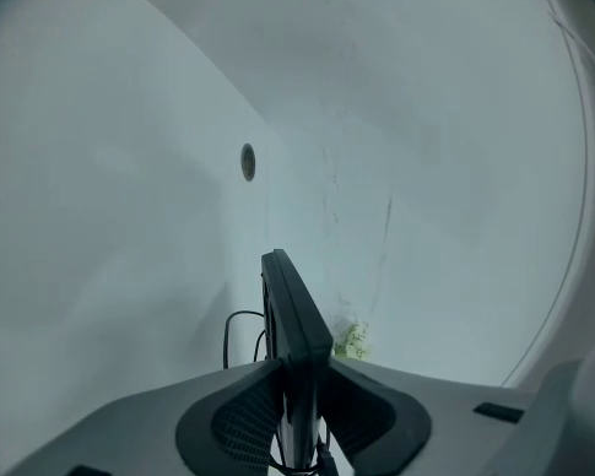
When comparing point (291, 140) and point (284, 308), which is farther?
point (291, 140)

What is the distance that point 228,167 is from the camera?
27.8 cm

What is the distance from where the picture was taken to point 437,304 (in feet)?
1.559

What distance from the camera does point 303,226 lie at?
47.1 centimetres

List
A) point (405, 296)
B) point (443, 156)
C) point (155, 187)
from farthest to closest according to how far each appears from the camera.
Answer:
point (405, 296), point (443, 156), point (155, 187)

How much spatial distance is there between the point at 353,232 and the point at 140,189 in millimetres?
430

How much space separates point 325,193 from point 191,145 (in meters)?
0.319

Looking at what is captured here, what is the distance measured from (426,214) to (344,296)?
0.317m

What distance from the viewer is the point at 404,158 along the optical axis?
1.325 feet

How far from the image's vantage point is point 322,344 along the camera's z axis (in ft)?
0.231

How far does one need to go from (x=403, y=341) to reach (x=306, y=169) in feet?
2.041

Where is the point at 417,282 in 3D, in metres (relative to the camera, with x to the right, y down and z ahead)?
(0.350, 0.123, 0.468)

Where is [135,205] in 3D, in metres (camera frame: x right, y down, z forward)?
(-0.128, -0.029, 0.122)

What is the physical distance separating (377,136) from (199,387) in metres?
0.514

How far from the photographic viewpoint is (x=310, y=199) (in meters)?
0.454

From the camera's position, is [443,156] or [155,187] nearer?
[155,187]

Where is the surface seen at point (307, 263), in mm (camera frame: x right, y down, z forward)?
(26, 67, 491)

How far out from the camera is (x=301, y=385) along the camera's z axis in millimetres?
69

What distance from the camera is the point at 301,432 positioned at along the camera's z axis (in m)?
0.072

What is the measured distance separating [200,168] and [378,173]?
383 millimetres

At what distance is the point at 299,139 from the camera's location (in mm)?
424

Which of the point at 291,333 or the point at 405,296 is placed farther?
the point at 405,296

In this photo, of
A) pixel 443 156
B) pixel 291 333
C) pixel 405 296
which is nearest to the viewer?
pixel 291 333
